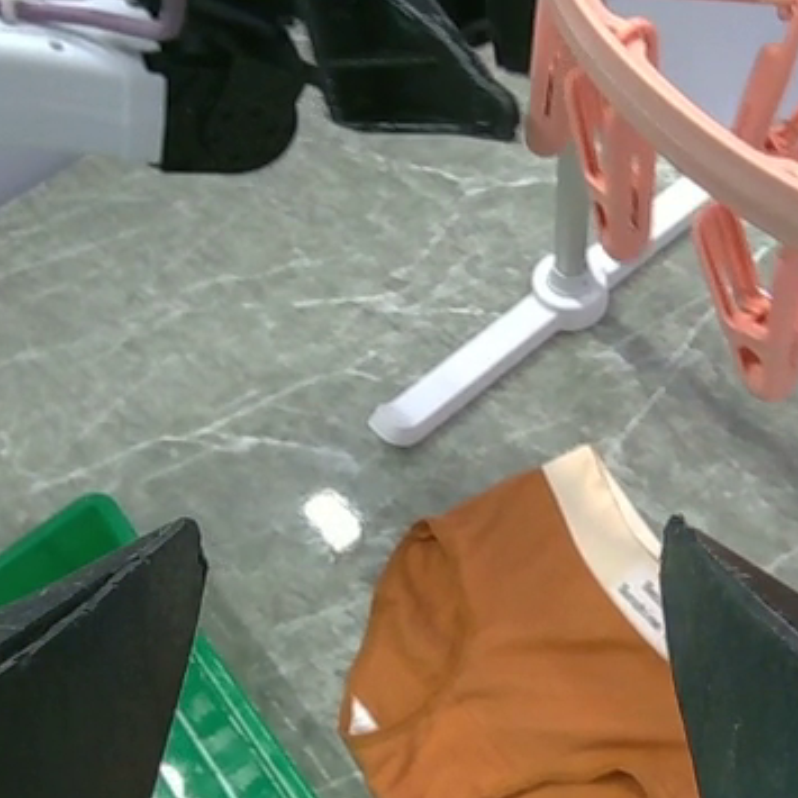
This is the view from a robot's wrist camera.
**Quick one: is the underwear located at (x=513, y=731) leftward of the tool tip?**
No.

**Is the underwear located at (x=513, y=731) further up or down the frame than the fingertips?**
Down.

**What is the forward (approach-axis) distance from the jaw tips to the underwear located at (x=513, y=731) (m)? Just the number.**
0.117

